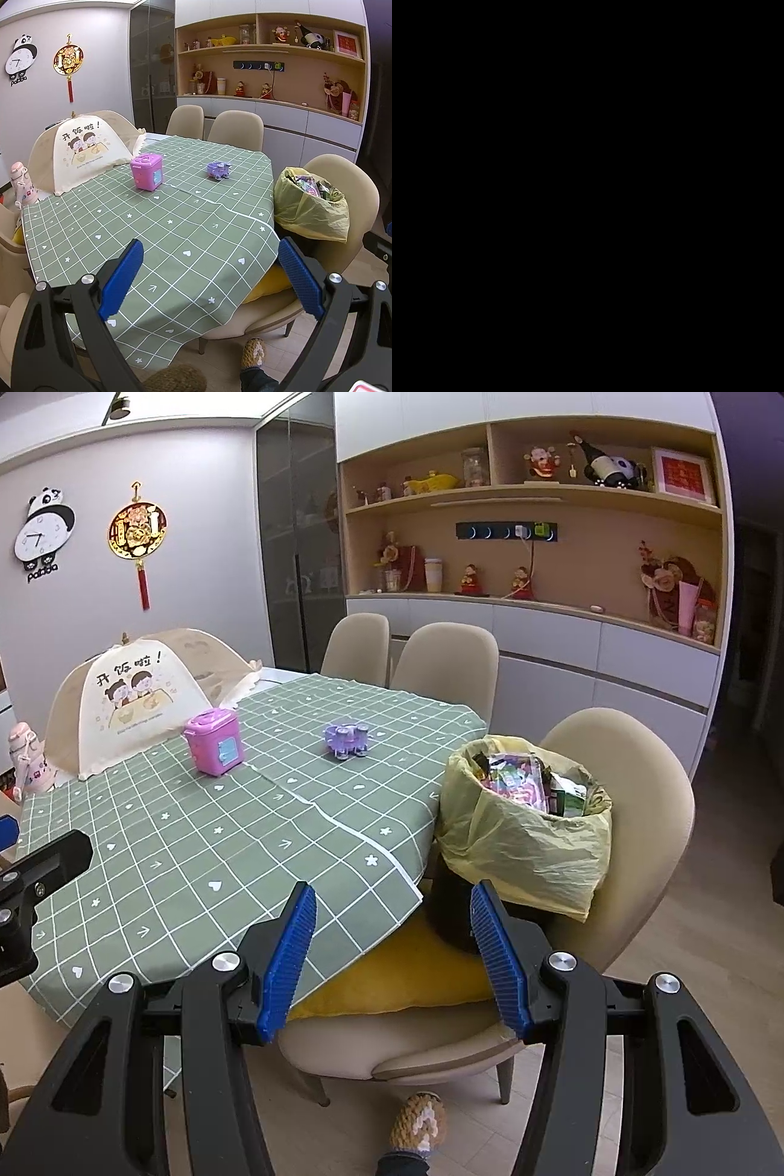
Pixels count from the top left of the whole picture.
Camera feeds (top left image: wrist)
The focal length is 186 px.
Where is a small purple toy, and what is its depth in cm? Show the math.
Position in the image: (218, 169)
Opposite edges: (206, 168), (230, 172)
Size in pixels = √((230 − 206)² + (172 − 168)²) = 24 px
True size ≈ 8.1 cm
Depth = focal length × true size ÷ size in pixels = 186 × 8.1 ÷ 24 = 62.8 cm
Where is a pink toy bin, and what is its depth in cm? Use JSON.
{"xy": [146, 172], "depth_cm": 49.8}
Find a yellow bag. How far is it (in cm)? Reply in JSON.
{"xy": [308, 211], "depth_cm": 41.9}
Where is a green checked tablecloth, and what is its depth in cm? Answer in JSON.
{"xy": [157, 229], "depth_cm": 41.0}
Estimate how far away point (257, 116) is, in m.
1.122
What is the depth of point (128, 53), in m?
1.738
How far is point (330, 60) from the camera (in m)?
0.960
